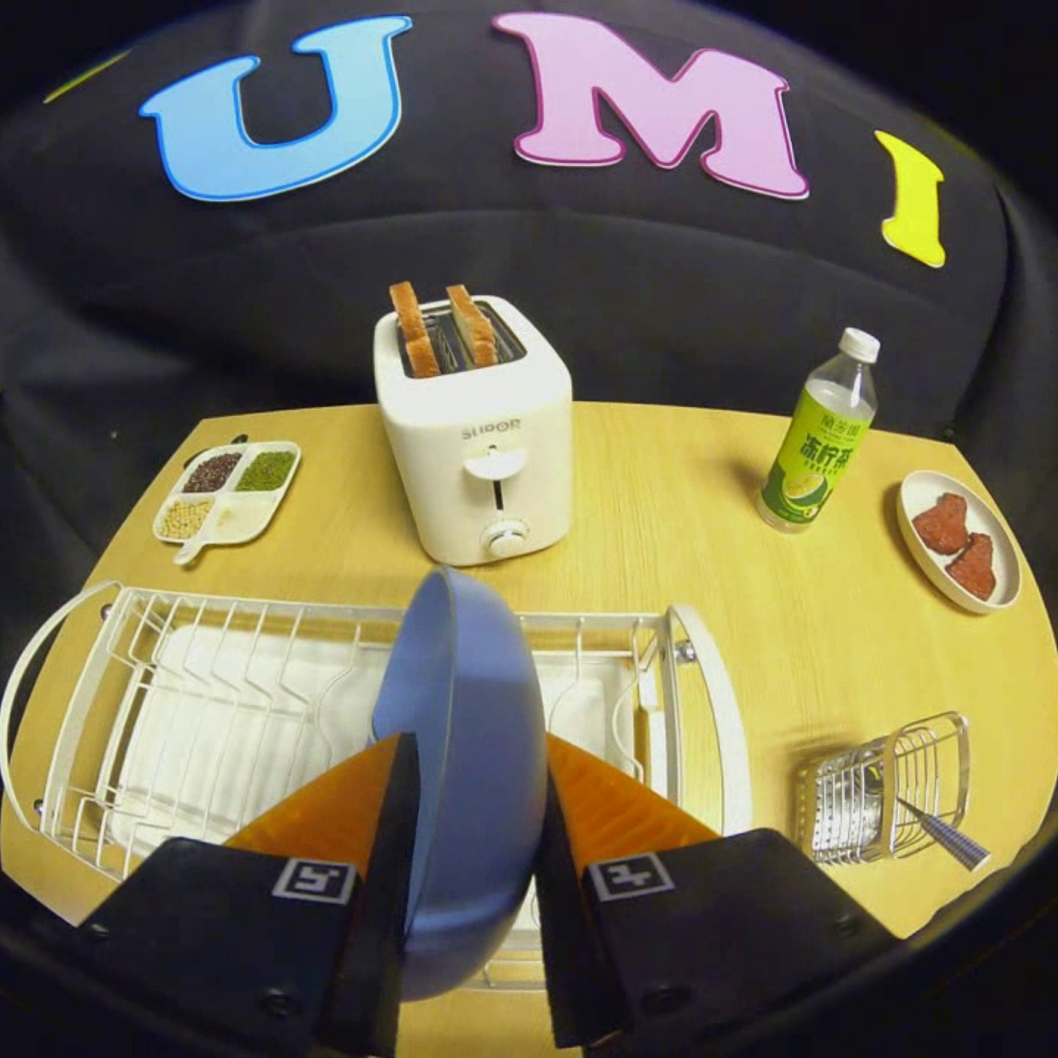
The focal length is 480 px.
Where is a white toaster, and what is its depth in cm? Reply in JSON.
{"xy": [478, 420], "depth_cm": 26.0}
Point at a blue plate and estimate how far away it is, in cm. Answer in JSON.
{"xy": [491, 835], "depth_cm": 8.7}
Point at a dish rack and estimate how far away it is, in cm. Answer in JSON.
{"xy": [222, 700], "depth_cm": 30.4}
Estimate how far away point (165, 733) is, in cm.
28.4
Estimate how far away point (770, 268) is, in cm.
38.6
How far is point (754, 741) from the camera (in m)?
0.265
